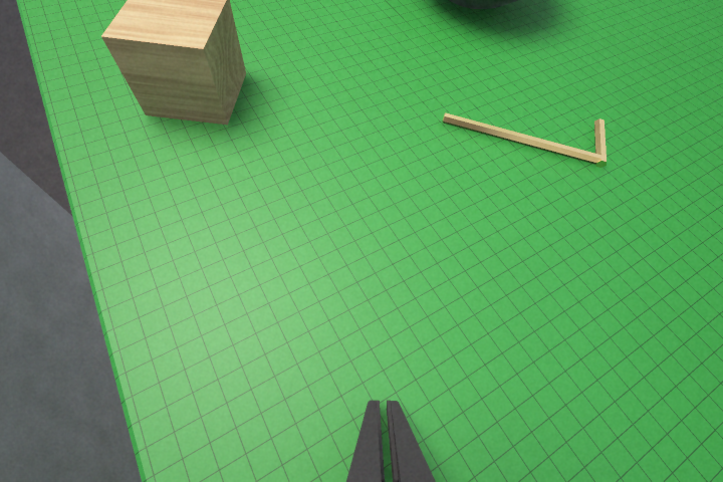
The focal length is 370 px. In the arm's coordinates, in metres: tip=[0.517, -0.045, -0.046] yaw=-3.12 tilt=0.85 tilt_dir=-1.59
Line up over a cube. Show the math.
Cube: pixel (179, 57)
Where the gripper would land if lowered straight down: (381, 404)
Offset right in the picture ≈ -0.086 m
Offset up in the picture ≈ 0.127 m
Picture right, in the arm's axes = (cos(yaw), sin(yaw)) = (cos(-3.12), sin(-3.12)) = (-1.000, -0.022)
Picture up, in the arm's axes = (-sin(yaw), cos(yaw)) = (0.022, -1.000)
Move = offset right * picture right + offset up * picture up = -0.086 * (-1.000, -0.022) + 0.127 * (0.022, -1.000) = (0.089, -0.125) m
Goal = tip + move = (0.517, -0.045) + (0.089, -0.125) = (0.606, -0.170) m
Distance to move = sqrt(0.089^2 + (-0.125)^2) = 0.153 m
Lined up to begin with (within 0.02 m)? 0.153 >= 0.02, so no
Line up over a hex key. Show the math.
Hex key: pixel (537, 142)
Where the gripper would land if lowered straight down: (381, 404)
Offset right in the picture ≈ 0.082 m
Offset up in the picture ≈ 0.125 m
Picture right, in the arm's axes = (cos(yaw), sin(yaw)) = (cos(-3.12), sin(-3.12)) = (-1.000, -0.022)
Picture up, in the arm's axes = (-sin(yaw), cos(yaw)) = (0.022, -1.000)
Move = offset right * picture right + offset up * picture up = 0.082 * (-1.000, -0.022) + 0.125 * (0.022, -1.000) = (-0.079, -0.127) m
Goal = tip + move = (0.517, -0.045) + (-0.079, -0.127) = (0.438, -0.172) m
Distance to move = sqrt((-0.079)^2 + (-0.127)^2) = 0.150 m
Lined up to begin with (within 0.02 m)? 0.150 >= 0.02, so no
